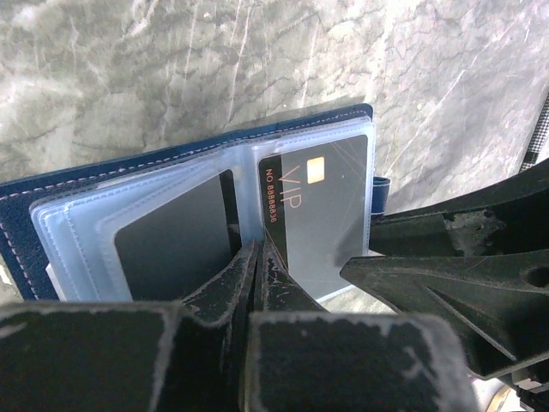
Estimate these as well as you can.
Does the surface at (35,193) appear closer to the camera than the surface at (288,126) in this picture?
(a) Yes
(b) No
a
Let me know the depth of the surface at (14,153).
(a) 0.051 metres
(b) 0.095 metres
b
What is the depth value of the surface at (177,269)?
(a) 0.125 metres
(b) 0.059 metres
a
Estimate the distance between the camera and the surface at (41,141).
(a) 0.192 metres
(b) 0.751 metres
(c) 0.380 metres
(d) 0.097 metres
d
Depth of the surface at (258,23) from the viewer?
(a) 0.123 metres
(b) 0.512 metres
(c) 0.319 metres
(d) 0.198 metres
a
